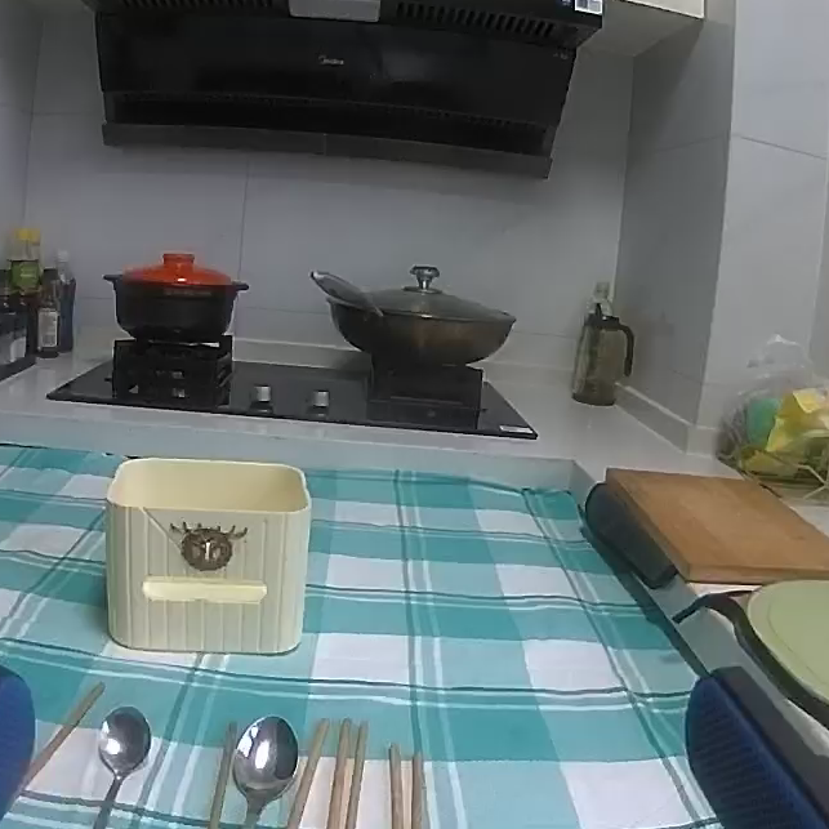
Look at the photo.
Which direction, right or left, would a robot push the cream utensil holder at column 209, row 546 to get it to the wooden board at column 717, row 529?
right

Reply with right or left: which side of the red-lidded pot at column 159, row 302 is the wooden board at column 717, row 529 on in the image?
right

Compared with 7 cm, is the cream utensil holder at column 209, row 546 narrower? Reply YES or NO.
NO.

Answer farther or closer: relative to the camera, which way must the wooden board at column 717, row 529 move to reach the red-lidded pot at column 159, row 302?
farther

If the red-lidded pot at column 159, row 302 stays put, does the cream utensil holder at column 209, row 546 need a nudge closer to the camera or farther from the camera to meet it?
farther

